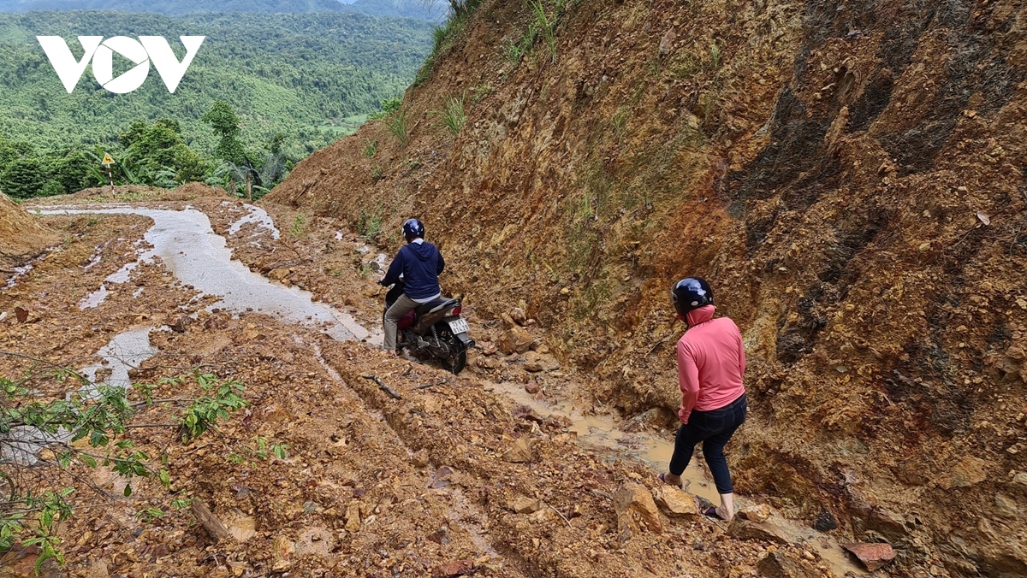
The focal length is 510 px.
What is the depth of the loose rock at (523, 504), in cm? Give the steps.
Edge pixels: (508, 504), (541, 504)
True span ≈ 21.3 cm
Span in pixels = 541 − 508 = 33 px
Depth = focal length × true span / span in pixels = 510 × 21.3 / 33 = 329.2 cm
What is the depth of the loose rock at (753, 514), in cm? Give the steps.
Edge pixels: (738, 514), (770, 508)
True span ≈ 19.7 cm
Span in pixels = √((770 − 738)² + (514 − 508)²) = 33 px
Depth = focal length × true span / span in pixels = 510 × 19.7 / 33 = 304.5 cm
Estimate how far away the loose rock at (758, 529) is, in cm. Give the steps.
Edge pixels: (727, 529), (790, 540)
True span ≈ 36.7 cm
Span in pixels = √((790 − 727)² + (540 − 529)²) = 64 px
Depth = focal length × true span / span in pixels = 510 × 36.7 / 64 = 292.5 cm
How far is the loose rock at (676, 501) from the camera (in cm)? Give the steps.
Edge pixels: (653, 491), (699, 514)
True span ≈ 31.7 cm
Span in pixels = √((699 − 653)² + (514 − 491)²) = 51 px
Depth = focal length × true span / span in pixels = 510 × 31.7 / 51 = 317.0 cm
